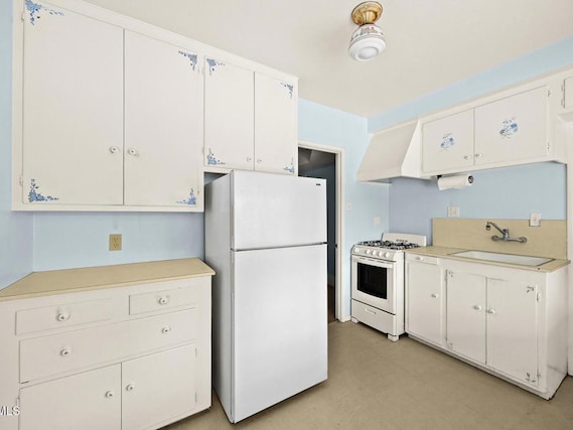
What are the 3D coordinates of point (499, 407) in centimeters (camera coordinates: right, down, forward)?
(148, 133, 172)

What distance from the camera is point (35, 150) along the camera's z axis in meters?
1.56

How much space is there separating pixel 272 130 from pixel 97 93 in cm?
122

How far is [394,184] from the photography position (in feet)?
11.6

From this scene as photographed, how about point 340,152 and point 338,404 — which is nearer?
point 338,404

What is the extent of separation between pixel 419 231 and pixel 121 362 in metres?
3.16

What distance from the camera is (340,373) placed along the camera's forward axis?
7.13 ft

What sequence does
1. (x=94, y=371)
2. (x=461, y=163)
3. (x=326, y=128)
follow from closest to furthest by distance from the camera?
1. (x=94, y=371)
2. (x=461, y=163)
3. (x=326, y=128)

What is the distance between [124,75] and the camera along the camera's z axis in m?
1.75

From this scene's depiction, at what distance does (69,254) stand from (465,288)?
3102 millimetres

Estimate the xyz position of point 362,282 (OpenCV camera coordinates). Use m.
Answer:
(0.92, 0.81, 3.09)

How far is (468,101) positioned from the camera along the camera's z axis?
7.75 ft

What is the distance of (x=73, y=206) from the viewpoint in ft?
5.37

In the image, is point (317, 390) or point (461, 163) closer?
point (317, 390)

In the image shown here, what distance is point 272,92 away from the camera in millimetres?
2290

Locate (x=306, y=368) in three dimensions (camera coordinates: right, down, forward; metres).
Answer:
(0.15, 1.11, 1.88)

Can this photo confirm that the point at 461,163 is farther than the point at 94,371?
Yes

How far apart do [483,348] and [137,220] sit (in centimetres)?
299

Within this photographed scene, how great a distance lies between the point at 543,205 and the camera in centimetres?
216

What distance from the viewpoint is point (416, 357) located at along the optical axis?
237 centimetres

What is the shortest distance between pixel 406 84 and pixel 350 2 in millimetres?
1269

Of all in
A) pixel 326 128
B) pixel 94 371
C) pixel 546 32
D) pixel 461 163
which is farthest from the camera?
pixel 326 128

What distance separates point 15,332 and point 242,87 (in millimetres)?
2038
